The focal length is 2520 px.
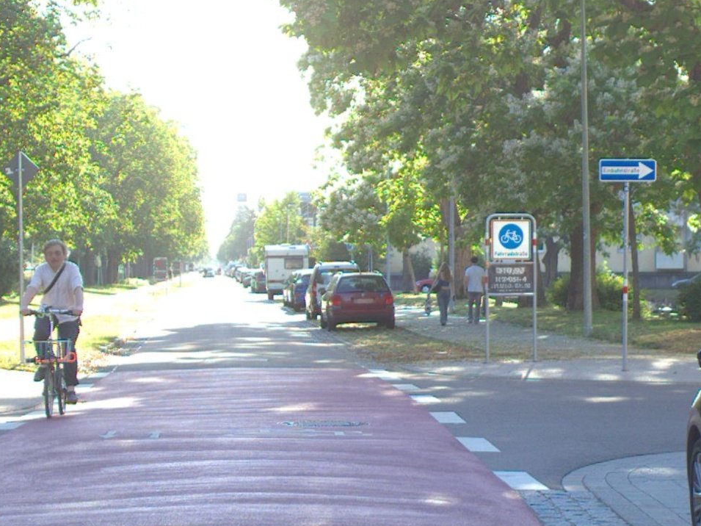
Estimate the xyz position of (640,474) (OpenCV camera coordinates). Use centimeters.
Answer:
(214, 155, 1856)

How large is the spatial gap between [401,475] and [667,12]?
25592mm

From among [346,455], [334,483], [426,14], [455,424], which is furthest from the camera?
[426,14]

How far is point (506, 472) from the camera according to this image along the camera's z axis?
61.5ft

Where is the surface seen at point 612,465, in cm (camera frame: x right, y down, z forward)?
(204, 156, 1951)

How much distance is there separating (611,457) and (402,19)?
2409 cm

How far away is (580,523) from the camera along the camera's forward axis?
15.3 m

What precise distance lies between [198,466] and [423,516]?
354cm

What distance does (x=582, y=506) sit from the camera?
1633cm

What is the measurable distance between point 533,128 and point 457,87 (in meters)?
2.21

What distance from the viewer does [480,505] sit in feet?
52.9

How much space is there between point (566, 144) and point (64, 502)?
3969 cm

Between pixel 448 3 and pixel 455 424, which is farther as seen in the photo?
pixel 448 3

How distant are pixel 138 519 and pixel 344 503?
1552 mm

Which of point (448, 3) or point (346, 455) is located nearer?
point (346, 455)

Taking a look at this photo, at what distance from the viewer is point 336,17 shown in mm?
40357

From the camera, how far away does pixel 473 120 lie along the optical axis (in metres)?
60.1

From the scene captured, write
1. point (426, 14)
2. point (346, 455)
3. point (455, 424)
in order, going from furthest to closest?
point (426, 14), point (455, 424), point (346, 455)

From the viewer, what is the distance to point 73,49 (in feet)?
170

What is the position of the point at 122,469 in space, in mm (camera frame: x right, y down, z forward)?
(-1678, 1504, 18464)

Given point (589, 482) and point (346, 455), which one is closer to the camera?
point (589, 482)

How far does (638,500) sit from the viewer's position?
16.5 metres

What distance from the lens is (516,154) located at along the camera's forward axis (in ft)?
215
